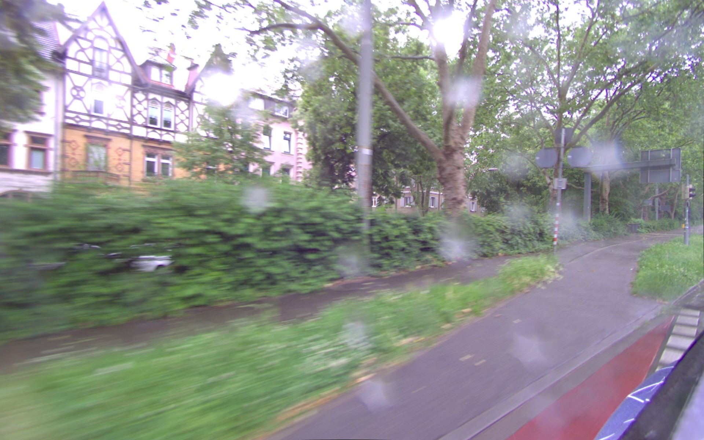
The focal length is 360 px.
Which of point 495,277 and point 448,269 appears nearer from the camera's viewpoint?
point 495,277

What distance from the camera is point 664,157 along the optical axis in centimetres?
2133

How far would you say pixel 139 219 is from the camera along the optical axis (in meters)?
4.87

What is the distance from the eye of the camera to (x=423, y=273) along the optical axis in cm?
888

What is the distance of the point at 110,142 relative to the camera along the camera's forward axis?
2552cm

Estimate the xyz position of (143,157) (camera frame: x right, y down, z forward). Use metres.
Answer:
(-15.32, -4.20, 27.32)

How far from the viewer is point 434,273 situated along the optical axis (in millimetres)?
8846

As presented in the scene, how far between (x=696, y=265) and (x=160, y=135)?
30.7 meters

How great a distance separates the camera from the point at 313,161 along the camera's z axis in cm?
2694

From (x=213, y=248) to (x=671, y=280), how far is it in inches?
350

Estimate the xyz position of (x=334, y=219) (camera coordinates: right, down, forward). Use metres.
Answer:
(-0.27, 0.07, 7.45)

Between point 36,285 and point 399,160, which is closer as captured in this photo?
point 36,285

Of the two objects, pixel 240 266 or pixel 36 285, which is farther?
pixel 240 266

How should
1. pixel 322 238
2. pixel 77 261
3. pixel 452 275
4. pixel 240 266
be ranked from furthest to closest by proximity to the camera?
pixel 452 275 > pixel 322 238 > pixel 240 266 > pixel 77 261

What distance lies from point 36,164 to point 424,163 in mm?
25366

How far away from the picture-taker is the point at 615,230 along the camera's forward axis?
25.1 meters

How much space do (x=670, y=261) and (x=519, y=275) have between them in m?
5.41

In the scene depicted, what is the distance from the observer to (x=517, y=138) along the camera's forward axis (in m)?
29.0

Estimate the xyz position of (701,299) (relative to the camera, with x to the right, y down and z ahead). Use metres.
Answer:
(6.90, 1.56, 7.09)

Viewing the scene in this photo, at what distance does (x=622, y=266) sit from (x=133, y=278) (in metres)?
12.1

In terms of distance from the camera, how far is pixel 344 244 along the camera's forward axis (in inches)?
322

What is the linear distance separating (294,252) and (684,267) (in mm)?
9467

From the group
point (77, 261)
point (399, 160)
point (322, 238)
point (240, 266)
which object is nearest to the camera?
point (77, 261)
